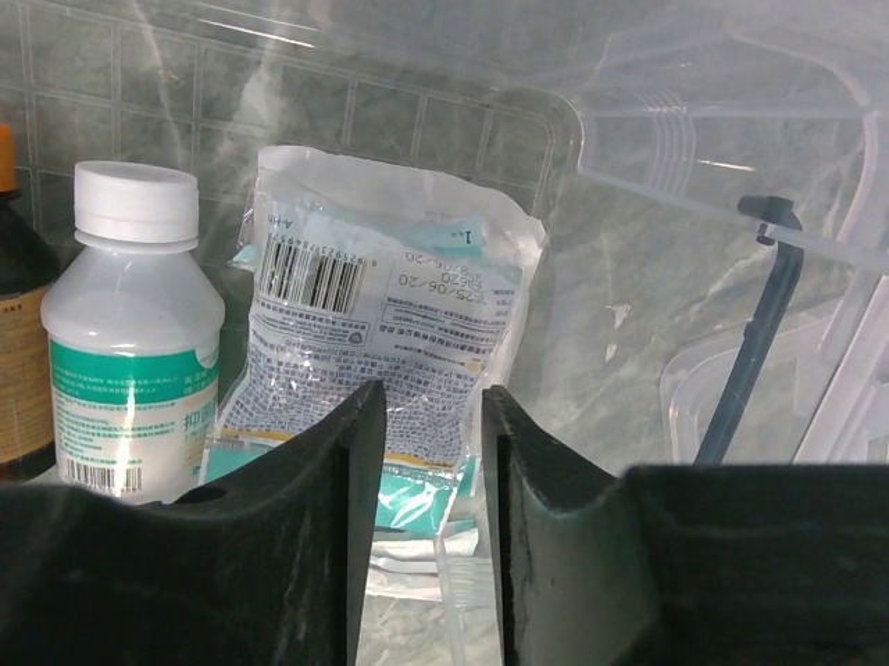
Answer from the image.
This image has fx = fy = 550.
Q1. Viewed upside down, would the cap at pixel (125, 201) look lower in the photo than the white bottle at pixel (134, 315)?
A1. yes

Q2. If the photo were flipped upside down, which of the white bottle at pixel (134, 315) or the cap at pixel (125, 201) would end up nearer the top edge?
A2. the white bottle

